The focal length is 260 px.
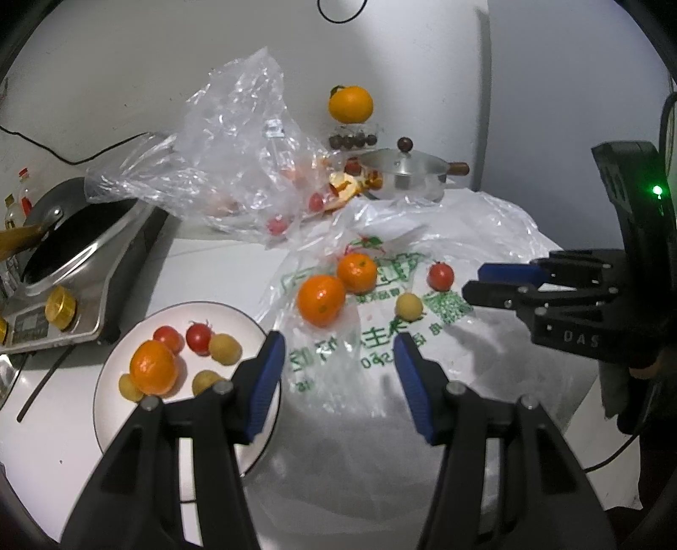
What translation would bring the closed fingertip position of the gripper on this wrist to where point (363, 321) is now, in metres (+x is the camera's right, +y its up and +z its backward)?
(0.025, -0.010, -0.105)

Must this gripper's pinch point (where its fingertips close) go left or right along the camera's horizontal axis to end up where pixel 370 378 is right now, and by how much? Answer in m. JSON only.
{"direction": "right", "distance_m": 0.026}

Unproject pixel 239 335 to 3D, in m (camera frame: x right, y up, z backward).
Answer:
(-0.082, -0.052, -0.202)

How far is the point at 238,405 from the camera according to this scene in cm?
7.1

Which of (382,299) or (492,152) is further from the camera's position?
(492,152)

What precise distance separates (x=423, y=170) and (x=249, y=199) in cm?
27.8

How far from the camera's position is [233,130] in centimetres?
27.2

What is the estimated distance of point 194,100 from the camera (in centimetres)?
20.0

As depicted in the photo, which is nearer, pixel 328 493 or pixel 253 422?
pixel 253 422

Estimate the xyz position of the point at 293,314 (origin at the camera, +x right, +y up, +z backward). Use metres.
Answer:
(-0.038, -0.037, -0.226)

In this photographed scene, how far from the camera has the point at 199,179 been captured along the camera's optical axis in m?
0.340

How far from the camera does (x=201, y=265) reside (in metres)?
0.317

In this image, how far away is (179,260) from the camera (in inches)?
13.02

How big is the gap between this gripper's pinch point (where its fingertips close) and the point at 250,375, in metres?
0.055

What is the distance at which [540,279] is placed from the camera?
5.83 inches

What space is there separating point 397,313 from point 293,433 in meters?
0.137

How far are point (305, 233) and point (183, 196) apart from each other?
19.4 cm

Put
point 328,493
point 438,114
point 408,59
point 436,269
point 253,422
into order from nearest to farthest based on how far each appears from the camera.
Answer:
point 253,422, point 328,493, point 436,269, point 408,59, point 438,114

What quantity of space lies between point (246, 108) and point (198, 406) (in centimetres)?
33.8

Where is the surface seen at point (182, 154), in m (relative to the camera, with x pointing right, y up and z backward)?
(-0.187, 0.144, -0.250)

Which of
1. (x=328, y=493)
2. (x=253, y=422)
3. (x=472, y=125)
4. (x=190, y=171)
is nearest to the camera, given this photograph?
(x=253, y=422)

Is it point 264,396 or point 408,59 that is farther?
point 408,59

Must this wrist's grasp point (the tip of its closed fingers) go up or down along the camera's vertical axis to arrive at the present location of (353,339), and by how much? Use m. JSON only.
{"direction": "down", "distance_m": 0.022}

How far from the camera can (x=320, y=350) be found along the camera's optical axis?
8.32 inches

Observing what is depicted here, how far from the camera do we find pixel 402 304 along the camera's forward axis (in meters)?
0.225

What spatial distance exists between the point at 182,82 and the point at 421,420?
26.66 inches

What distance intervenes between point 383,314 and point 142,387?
0.222 meters
